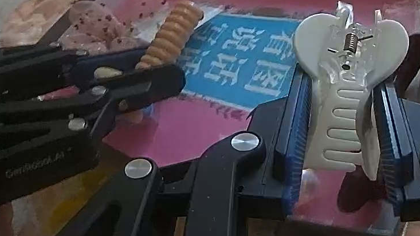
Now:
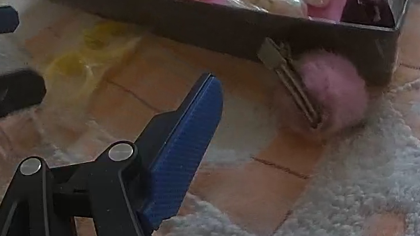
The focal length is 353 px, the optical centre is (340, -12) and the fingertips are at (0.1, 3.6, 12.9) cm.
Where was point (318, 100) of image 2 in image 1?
out of view
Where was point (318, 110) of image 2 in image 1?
out of view
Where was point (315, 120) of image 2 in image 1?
out of view
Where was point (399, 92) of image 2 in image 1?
out of view
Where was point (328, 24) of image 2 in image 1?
[325, 225]
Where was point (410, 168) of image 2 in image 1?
out of view
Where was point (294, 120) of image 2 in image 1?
out of view
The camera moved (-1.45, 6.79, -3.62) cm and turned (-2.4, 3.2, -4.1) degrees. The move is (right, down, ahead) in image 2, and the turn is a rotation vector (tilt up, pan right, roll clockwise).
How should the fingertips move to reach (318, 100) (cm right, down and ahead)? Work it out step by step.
Match in image 1: out of view, so can't triangulate
Depth ≈ 13.1 cm
Right of the camera ≈ -0.9 cm
Down from the camera ≈ 4.3 cm
From the fingertips = (right, down, depth) - fingertips = (-0.9, 4.3, 13.1) - (0.1, 3.6, 12.9) = (-1.0, 0.7, 0.2) cm
Between the fingers? yes
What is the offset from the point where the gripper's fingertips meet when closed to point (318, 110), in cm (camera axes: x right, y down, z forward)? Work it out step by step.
Match in image 1: out of view, so can't triangulate
Depth ≈ 13.0 cm
Right of the camera ≈ -0.9 cm
Down from the camera ≈ 4.7 cm
From the fingertips = (right, down, depth) - fingertips = (-0.9, 4.7, 13.0) - (0.1, 3.6, 12.9) = (-1.0, 1.1, 0.1) cm
Between the fingers? maybe
